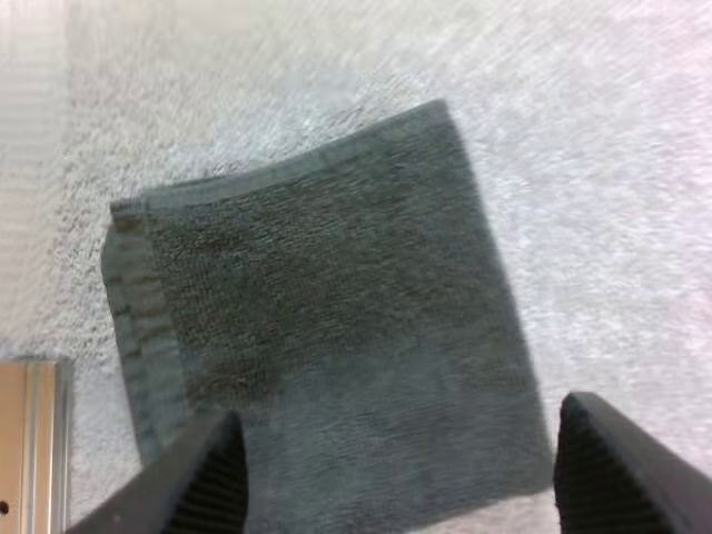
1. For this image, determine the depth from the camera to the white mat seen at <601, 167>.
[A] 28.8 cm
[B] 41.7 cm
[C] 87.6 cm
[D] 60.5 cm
A
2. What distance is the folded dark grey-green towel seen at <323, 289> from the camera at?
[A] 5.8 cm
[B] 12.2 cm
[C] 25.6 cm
C
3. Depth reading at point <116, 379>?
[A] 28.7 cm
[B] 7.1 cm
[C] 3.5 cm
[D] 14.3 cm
A
